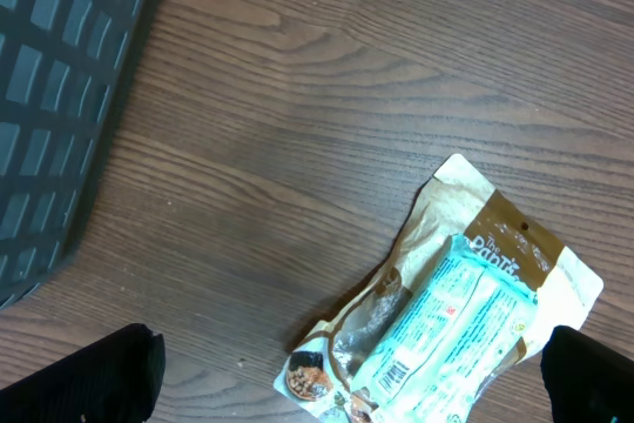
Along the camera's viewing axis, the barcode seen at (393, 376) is 0.255m out.
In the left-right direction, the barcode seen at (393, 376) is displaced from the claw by 0.037m right.
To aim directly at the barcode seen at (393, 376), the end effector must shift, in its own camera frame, down.
